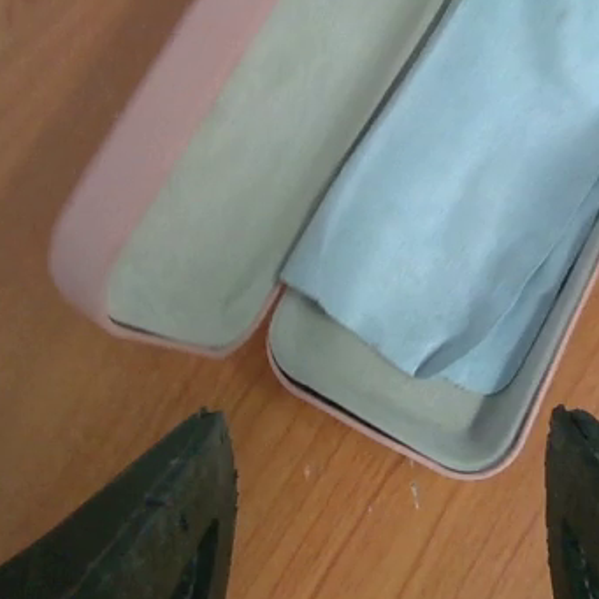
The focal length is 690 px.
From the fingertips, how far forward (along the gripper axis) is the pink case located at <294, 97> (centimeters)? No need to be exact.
7 cm
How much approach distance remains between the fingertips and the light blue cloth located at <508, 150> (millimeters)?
105 mm
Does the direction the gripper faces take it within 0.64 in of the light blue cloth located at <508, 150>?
no
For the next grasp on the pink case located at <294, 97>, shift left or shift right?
left
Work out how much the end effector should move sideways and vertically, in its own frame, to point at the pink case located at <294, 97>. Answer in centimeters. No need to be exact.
2 cm left, then 3 cm up
